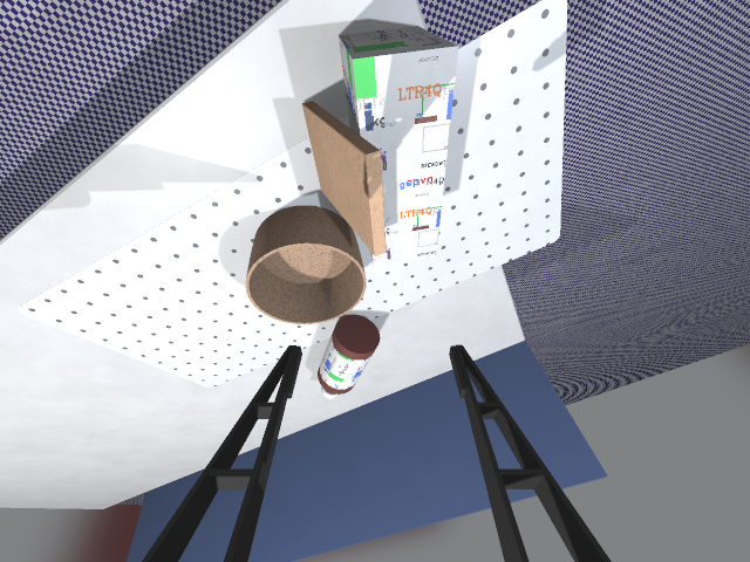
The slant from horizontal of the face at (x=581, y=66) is 0 deg.
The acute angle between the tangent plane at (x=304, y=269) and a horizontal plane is 0 deg.
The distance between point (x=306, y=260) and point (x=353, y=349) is 12.2 centimetres.
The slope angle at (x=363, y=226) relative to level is 72 deg.
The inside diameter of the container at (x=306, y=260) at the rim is 10.0 centimetres.
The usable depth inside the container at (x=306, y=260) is 5.4 centimetres.
